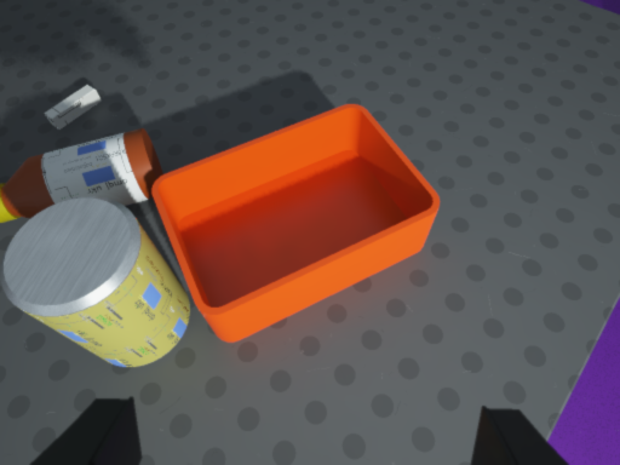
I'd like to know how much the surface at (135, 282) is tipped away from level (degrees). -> 90
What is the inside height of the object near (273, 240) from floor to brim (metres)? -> 0.051
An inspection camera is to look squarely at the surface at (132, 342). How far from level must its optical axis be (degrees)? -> 0
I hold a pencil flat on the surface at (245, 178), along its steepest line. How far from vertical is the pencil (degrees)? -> 0
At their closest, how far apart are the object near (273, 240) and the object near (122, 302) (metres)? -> 0.008
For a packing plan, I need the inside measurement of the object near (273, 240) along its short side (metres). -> 0.116
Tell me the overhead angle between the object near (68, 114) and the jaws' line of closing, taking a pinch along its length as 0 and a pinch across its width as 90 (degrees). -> 53
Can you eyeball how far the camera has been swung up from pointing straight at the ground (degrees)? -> 31
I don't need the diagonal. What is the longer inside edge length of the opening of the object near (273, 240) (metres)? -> 0.175
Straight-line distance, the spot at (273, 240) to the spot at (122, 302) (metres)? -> 0.142
